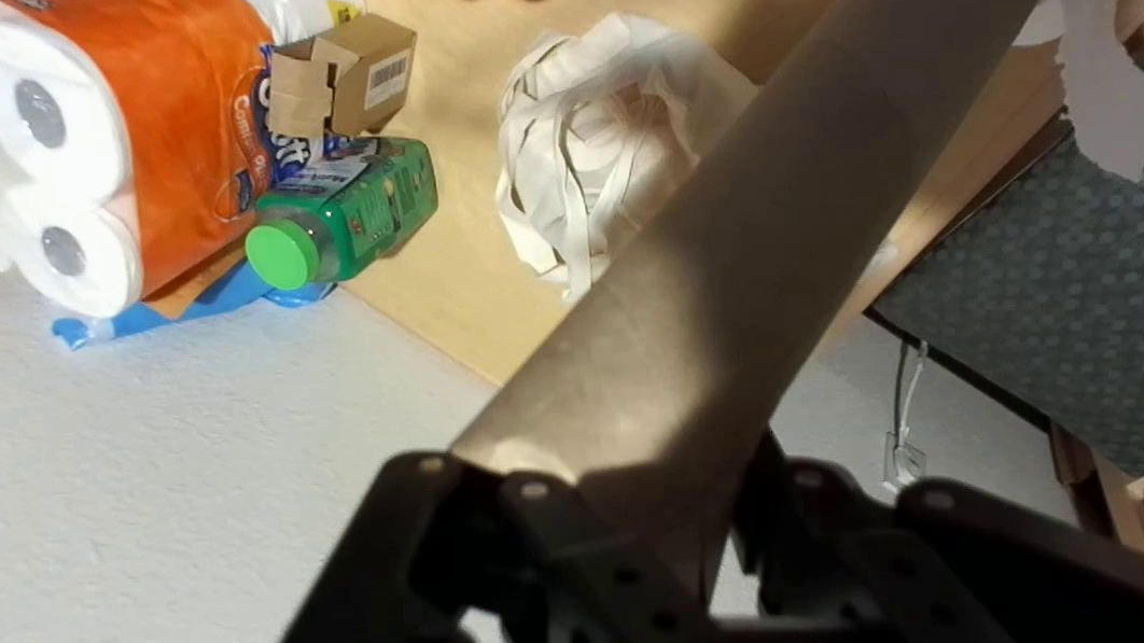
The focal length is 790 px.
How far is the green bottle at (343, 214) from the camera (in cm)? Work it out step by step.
True size ~ 10.4 cm
Edge pixels: (312, 163), (372, 260)
Size in pixels = sqrt((372 - 312)**2 + (260 - 163)**2) = 114 px
Distance from the camera = focal length * true size / size in pixels = 790 * 10.4 / 114 = 72.1 cm
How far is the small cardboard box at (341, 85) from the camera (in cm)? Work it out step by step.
True size ~ 9.2 cm
Edge pixels: (340, 133), (343, 24)
Size in pixels = sqrt((343 - 340)**2 + (133 - 24)**2) = 109 px
Distance from the camera = focal length * true size / size in pixels = 790 * 9.2 / 109 = 66.7 cm
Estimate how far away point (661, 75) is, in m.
0.556
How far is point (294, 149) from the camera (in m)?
0.690
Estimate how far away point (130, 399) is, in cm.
72.6
